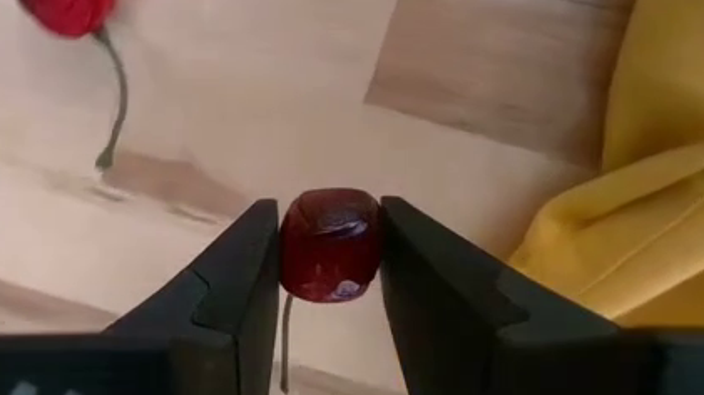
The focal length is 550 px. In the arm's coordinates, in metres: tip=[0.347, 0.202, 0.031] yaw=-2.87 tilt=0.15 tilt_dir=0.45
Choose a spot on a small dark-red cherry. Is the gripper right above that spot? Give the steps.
Small dark-red cherry: at (326, 243)
Where the gripper would land: (332, 222)
Error right in the image ≈ -0.001 m
Error up in the image ≈ 0.004 m
Image right, in the arm's axes = (cos(yaw), sin(yaw)) = (cos(-2.87), sin(-2.87)) = (-0.963, -0.268)
Image up, in the arm's axes = (-sin(yaw), cos(yaw)) = (0.268, -0.963)
Move = error right * image right + error up * image up = -0.001 * (-0.963, -0.268) + 0.004 * (0.268, -0.963) = (0.002, -0.004) m
New position = tip + move = (0.347, 0.202) + (0.002, -0.004) = (0.349, 0.198) m
Distance to move = sqrt(0.002^2 + (-0.004)^2) = 0.004 m
Lined up (within 0.02 m)? 0.004 < 0.02, so yes
